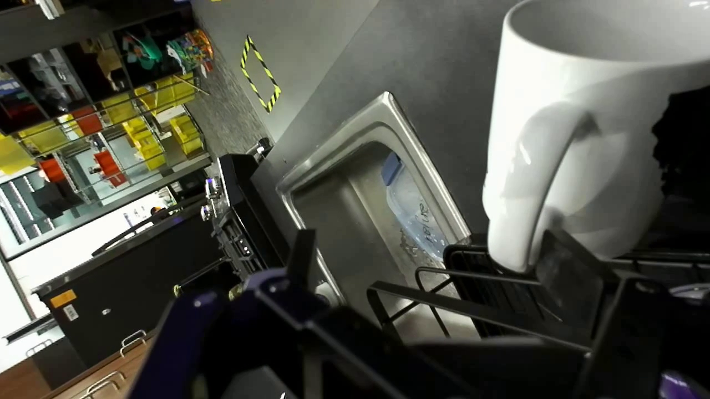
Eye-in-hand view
Tell me the distance from the viewpoint to point (51, 105).
Answer: Approx. 3.64 m
hey which is further back, point (373, 152) or point (96, 236)
Answer: Point (96, 236)
Let me know the depth of point (125, 254).
Answer: Approx. 2.21 m
how far away is point (136, 313) from the camera in this shot
Answer: Approx. 2.12 m
Distance of point (122, 211) from camera < 2.7 m?
Answer: No
What is the true 3D distance from point (122, 211) to point (327, 259)?
Answer: Approx. 5.48 m
dist point (373, 152) to point (125, 254)?
Answer: Approx. 2.00 m
